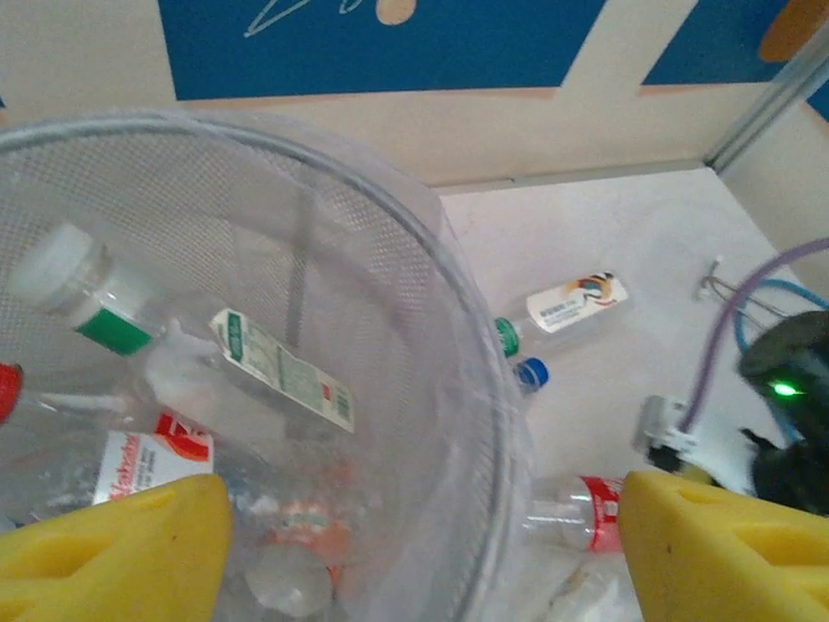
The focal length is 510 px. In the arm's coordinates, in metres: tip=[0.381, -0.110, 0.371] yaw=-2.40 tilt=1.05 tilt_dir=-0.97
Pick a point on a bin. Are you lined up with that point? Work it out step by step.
Bin: pixel (434, 246)
Spot straight below the gripper: (311, 609)
Error right in the image ≈ 0.024 m
Error up in the image ≈ 0.123 m
Image right, in the arm's axes = (cos(yaw), sin(yaw)) = (cos(-2.40), sin(-2.40)) = (-0.737, -0.675)
Image up, in the arm's axes = (-sin(yaw), cos(yaw)) = (0.675, -0.737)
Move = error right × image right + error up × image up = 0.024 × (-0.737, -0.675) + 0.123 × (0.675, -0.737) = (0.065, -0.107) m
Target = tip + move = (0.381, -0.110) + (0.065, -0.107) = (0.446, -0.217) m
Distance to move = √(0.065² + (-0.107)²) = 0.125 m
Lined up (within 0.02 m)? 0.125 ≥ 0.02, so no
